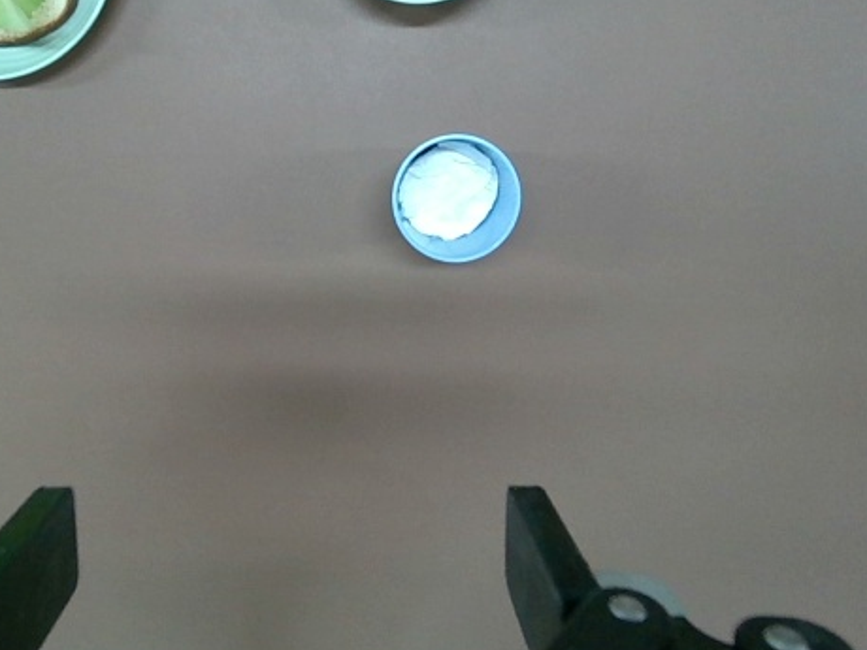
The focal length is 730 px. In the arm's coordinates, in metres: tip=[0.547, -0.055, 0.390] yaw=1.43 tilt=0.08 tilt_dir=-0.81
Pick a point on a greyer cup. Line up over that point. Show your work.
Greyer cup: pixel (457, 198)
Where the gripper would land: (352, 228)
Error right in the image ≈ 0.074 m
Error up in the image ≈ 0.028 m
Image right, in the arm's axes = (cos(yaw), sin(yaw)) = (cos(1.43), sin(1.43)) = (0.140, 0.990)
Image up, in the arm's axes = (-sin(yaw), cos(yaw)) = (-0.990, 0.140)
Move = error right × image right + error up × image up = 0.074 × (0.140, 0.990) + 0.028 × (-0.990, 0.140) = (-0.017, 0.077) m
Goal = tip + move = (0.547, -0.055) + (-0.017, 0.077) = (0.530, 0.022) m
Distance to move = √((-0.017)² + 0.077²) = 0.079 m
Lined up before the move (within 0.02 m)? 0.079 ≥ 0.02, so no
